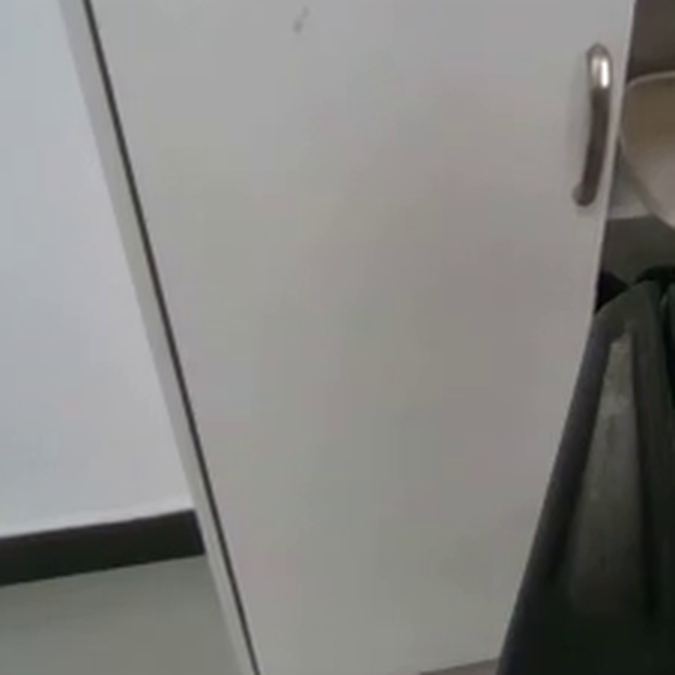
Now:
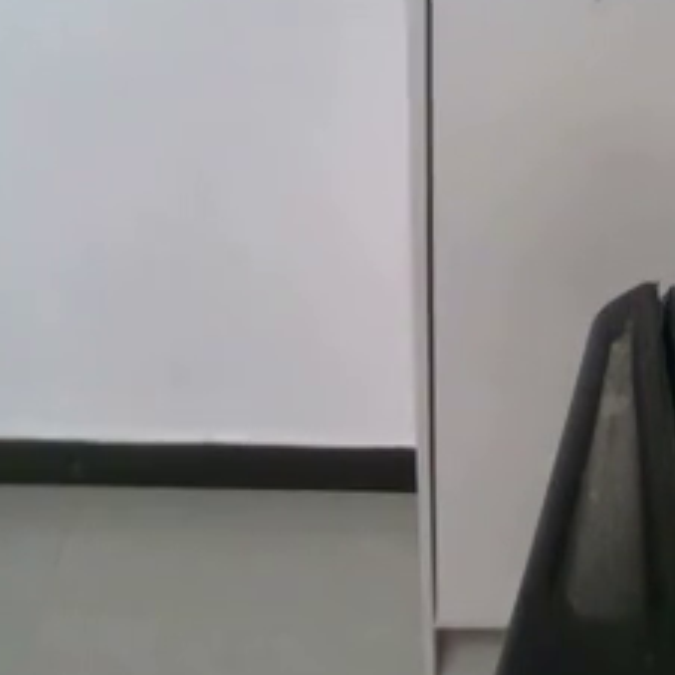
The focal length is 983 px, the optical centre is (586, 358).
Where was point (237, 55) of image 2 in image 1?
out of view
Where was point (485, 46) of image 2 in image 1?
[179, 89]
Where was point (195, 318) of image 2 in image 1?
out of view
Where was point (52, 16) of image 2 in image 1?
out of view
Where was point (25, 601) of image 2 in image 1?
out of view
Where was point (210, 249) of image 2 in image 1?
out of view
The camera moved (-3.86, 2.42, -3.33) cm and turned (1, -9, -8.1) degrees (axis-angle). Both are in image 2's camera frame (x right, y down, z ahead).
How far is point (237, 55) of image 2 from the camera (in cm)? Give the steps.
Match in image 1: out of view, so can't triangulate
Estimated depth ~ 73.0 cm
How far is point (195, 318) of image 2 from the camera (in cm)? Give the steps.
Match in image 1: out of view, so can't triangulate
Estimated depth ~ 89.6 cm
